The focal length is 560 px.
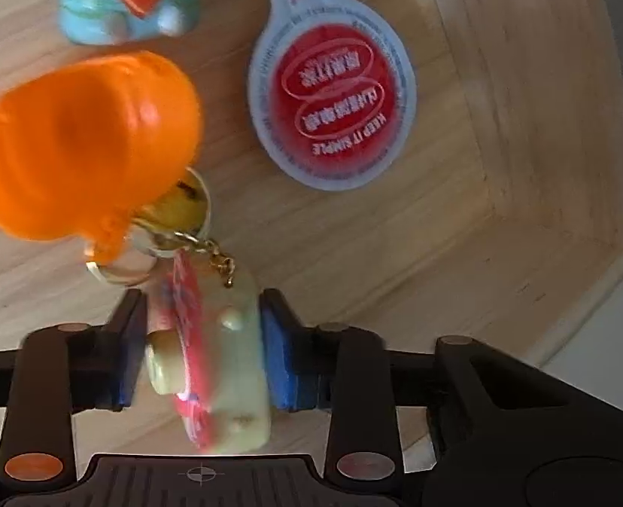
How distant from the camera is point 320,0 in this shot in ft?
0.516

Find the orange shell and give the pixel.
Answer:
(80, 145)

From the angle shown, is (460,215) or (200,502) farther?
(460,215)

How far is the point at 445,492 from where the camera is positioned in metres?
0.062

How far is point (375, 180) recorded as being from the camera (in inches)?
7.68

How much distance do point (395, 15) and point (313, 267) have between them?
92 millimetres

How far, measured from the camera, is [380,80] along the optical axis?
174mm

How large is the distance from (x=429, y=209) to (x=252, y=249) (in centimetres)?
7.4

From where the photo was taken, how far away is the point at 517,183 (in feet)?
0.722

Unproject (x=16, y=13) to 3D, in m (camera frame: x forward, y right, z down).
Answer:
(0.128, -0.079, -0.064)

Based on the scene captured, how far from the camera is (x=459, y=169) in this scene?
216 millimetres

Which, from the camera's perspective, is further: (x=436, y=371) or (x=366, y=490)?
(x=436, y=371)

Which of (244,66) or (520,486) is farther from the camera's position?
(244,66)

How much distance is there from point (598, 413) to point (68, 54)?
0.492 ft

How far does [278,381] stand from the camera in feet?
0.382

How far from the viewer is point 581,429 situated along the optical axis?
0.072m

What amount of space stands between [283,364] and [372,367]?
0.025 meters

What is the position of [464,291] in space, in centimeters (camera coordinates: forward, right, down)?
(20.5, 5.7, 1.5)

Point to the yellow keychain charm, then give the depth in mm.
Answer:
(209,371), 124 mm
